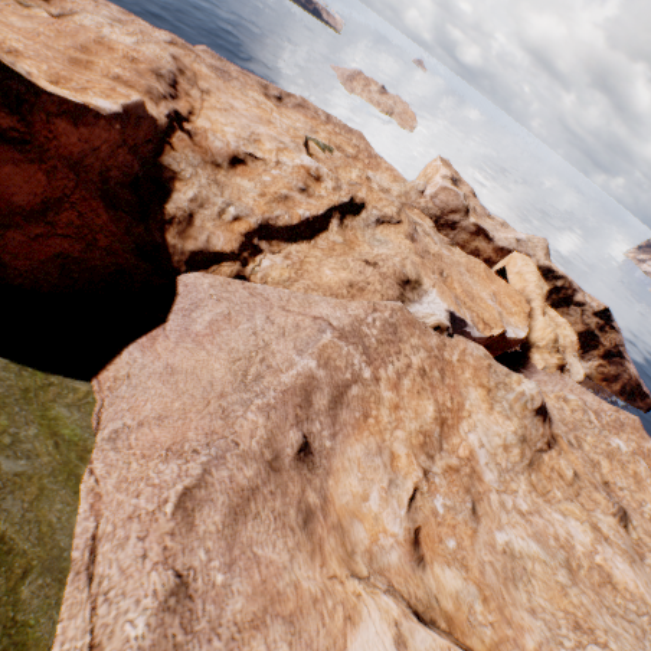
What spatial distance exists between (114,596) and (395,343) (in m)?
18.2

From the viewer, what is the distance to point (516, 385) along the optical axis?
30.5 m

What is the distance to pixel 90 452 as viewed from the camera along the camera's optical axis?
55.3ft

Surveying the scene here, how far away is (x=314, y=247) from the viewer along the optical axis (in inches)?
1425

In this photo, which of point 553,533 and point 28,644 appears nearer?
point 28,644

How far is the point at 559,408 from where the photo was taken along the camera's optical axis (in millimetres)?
39337

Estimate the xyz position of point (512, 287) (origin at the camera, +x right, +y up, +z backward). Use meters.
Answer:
(22.56, 4.71, -53.01)

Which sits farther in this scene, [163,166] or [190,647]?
[163,166]

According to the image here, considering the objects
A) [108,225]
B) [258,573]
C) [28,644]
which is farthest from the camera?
[108,225]

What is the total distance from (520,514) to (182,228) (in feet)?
81.4

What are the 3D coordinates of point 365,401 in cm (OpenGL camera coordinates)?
(209, -363, -2305)

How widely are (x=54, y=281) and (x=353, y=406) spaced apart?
14.3 meters

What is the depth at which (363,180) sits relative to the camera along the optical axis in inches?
1757

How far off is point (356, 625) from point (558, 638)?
32.7ft

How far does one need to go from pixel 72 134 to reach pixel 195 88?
77.4ft

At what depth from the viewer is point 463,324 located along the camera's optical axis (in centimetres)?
3640

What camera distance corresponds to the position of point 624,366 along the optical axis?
70.2 meters

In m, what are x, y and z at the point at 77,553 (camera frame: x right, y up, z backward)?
(-6.70, -6.17, -14.07)

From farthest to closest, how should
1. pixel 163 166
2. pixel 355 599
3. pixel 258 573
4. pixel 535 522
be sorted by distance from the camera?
1. pixel 163 166
2. pixel 535 522
3. pixel 355 599
4. pixel 258 573

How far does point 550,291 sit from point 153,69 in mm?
59018

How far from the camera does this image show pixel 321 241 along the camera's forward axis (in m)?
36.8

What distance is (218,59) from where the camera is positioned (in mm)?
49510

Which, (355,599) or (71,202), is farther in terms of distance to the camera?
(71,202)
